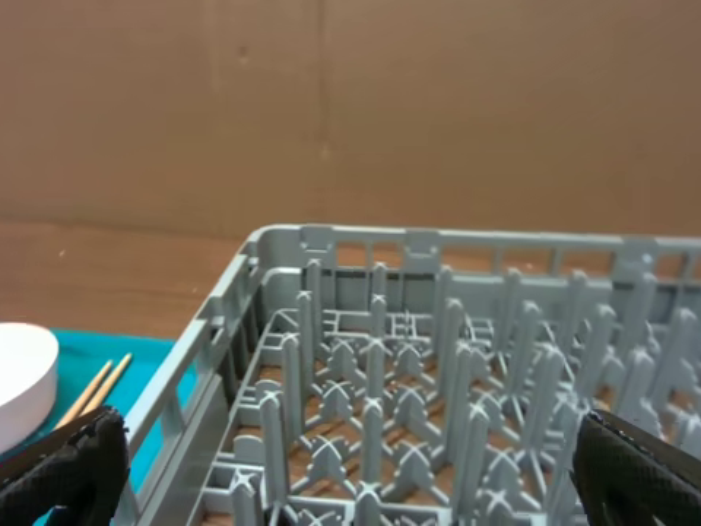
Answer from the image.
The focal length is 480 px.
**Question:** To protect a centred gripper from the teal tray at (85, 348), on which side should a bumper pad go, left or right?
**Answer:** Left.

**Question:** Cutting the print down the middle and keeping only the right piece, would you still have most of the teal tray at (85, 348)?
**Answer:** No.

